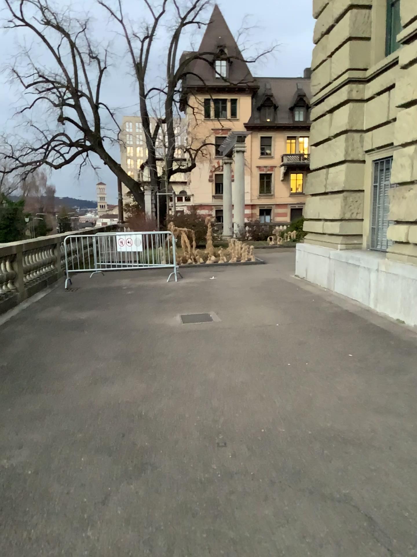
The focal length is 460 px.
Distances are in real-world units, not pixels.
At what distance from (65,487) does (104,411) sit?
0.96 meters

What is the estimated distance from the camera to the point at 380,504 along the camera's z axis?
7.55 ft

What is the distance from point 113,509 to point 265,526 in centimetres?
78

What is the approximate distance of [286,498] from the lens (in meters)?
2.38

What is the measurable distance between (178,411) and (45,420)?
38.5 inches

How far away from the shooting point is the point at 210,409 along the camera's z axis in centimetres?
347

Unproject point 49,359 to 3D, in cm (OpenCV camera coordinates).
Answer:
(-165, 91, 482)

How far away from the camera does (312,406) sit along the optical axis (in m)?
3.44

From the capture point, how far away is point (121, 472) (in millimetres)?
2676

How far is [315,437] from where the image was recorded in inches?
118

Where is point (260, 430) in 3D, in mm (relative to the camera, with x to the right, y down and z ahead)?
(358, 1067, 3102)

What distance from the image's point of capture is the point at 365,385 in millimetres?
3789

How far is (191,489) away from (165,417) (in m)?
0.90

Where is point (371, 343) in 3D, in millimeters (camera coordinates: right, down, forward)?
(1722, 749, 4832)

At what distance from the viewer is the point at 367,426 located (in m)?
3.10

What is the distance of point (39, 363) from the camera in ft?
15.4
